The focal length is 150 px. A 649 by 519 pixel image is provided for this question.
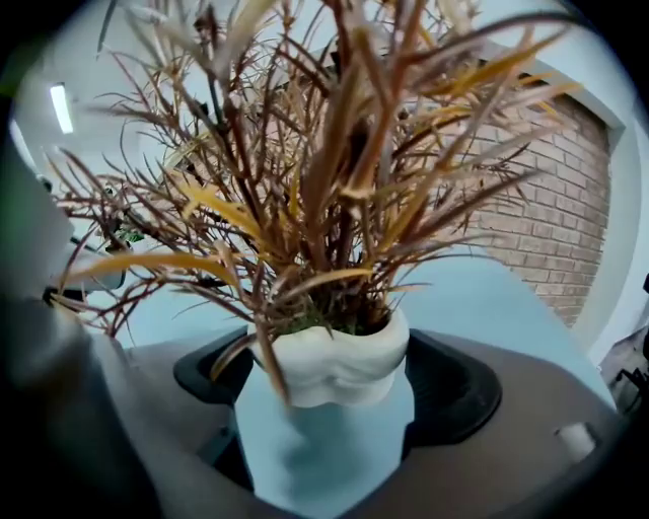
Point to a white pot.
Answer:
(331,361)

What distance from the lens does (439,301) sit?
180 millimetres

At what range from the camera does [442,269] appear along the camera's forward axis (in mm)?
262

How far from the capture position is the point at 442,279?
0.750 ft
